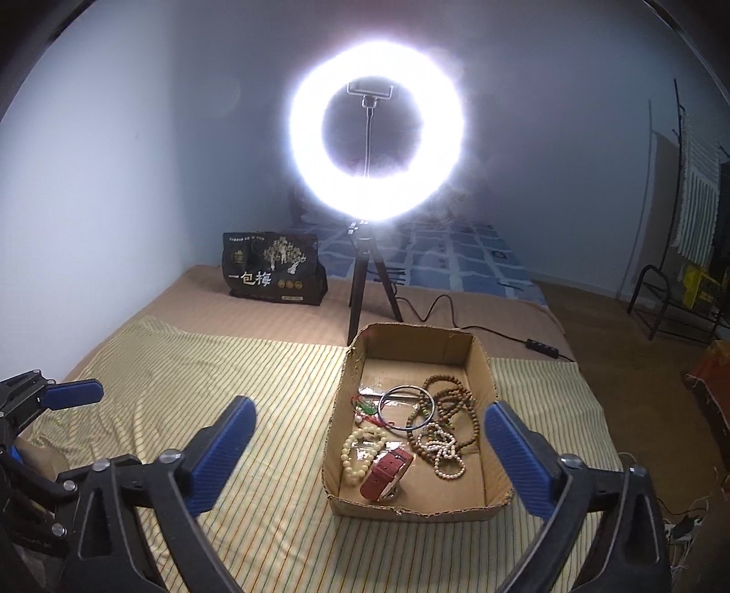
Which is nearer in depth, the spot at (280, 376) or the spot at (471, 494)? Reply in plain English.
The spot at (471, 494) is closest.
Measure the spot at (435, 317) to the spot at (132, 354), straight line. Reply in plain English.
About 61.5 cm, straight-line.
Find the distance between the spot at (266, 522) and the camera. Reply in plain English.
Roughly 21.3 cm from the viewpoint.
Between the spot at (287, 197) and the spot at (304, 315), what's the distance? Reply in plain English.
Just about 87.1 cm.
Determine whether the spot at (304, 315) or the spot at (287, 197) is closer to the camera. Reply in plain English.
The closer one is the spot at (304, 315).
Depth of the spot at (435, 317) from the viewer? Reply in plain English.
The spot at (435, 317) sits about 55.1 cm away.
